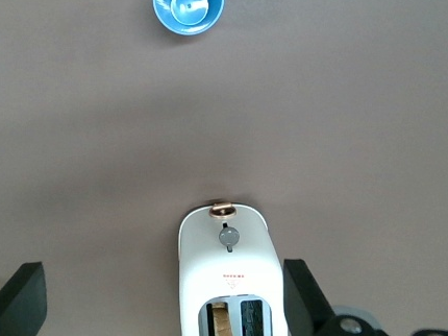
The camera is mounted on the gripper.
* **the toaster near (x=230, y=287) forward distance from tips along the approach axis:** 29.6cm
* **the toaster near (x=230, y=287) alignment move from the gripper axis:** 6.1cm to the right, 17.4cm down
